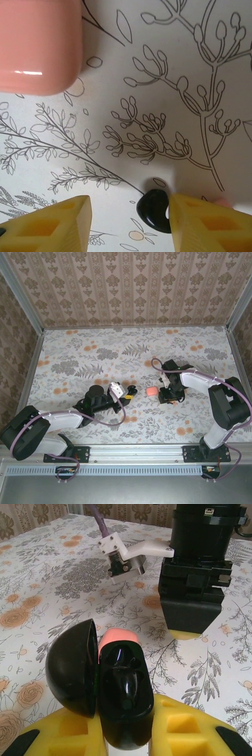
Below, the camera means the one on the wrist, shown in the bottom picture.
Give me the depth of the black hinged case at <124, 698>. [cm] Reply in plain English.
The black hinged case at <124, 698> is at a depth of 7.1 cm.
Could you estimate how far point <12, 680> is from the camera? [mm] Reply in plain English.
Along the camera's viewing axis, point <12, 680> is 231 mm out.
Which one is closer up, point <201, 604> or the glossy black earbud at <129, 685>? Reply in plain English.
Checking point <201, 604> against the glossy black earbud at <129, 685>, the one with less depth is the glossy black earbud at <129, 685>.
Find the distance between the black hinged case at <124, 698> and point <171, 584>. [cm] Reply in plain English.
Straight-line distance, the black hinged case at <124, 698> to point <171, 584>: 15.2 cm.
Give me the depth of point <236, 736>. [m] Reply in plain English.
The depth of point <236, 736> is 0.062 m.
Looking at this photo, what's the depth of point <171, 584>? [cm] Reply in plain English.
From the viewpoint of this photo, point <171, 584> is 20.0 cm away.
